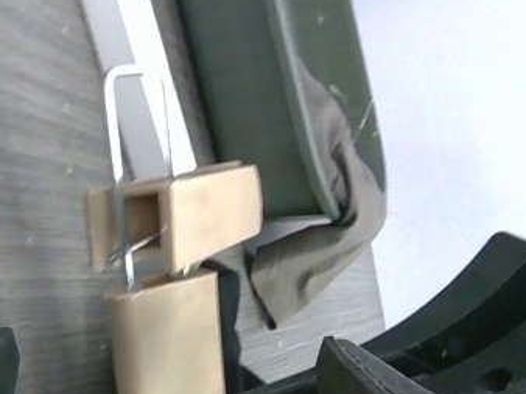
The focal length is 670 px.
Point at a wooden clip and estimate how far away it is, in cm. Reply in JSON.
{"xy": [190, 212], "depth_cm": 15.6}
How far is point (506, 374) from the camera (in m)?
0.17
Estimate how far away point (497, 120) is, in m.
0.78
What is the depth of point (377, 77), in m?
0.84
